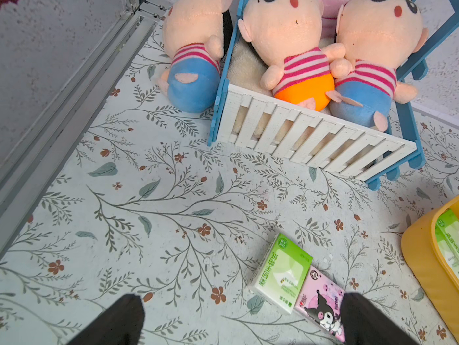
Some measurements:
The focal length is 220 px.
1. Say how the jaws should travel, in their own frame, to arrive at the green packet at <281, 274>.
4.1 centimeters right, 12.8 centimeters down, 12.8 centimeters forward.
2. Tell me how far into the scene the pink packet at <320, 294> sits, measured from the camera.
Approx. 27.0 centimeters.
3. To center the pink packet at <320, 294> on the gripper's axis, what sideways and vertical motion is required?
8.9 centimeters right, 15.1 centimeters down.
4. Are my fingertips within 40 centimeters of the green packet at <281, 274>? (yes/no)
Yes.
